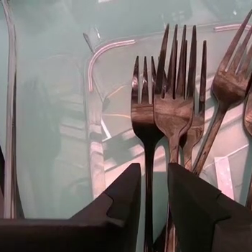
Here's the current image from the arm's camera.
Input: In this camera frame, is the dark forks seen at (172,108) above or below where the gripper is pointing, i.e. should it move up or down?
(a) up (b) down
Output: a
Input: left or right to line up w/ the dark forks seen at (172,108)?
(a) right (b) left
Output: a
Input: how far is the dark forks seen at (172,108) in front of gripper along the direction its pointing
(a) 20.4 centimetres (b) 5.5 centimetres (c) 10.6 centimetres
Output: b
